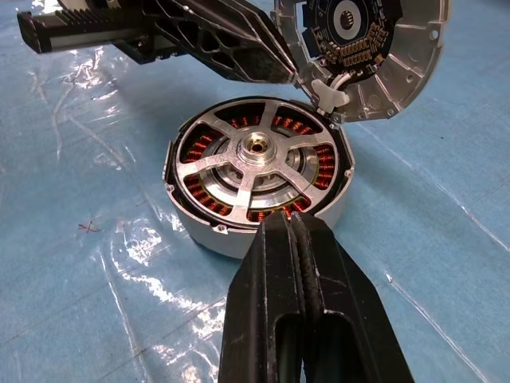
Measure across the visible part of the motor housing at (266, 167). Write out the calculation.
Actual size ≈ 8.7 cm
Edge pixels: (172, 201), (346, 140)
Size in the image = √((346 − 172)² + (201 − 140)²) = 184 px
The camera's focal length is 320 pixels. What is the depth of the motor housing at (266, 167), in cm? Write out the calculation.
Distance = focal length × actual size ÷ size in the image = 320 × 8.7 ÷ 184 = 15.1 cm
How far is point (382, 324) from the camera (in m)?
0.06
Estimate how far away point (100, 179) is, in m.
0.21
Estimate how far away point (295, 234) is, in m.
0.08
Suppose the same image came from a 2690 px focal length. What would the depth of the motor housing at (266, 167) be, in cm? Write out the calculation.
Distance = focal length × actual size ÷ size in the image = 2690 × 8.7 ÷ 184 = 127.2 cm
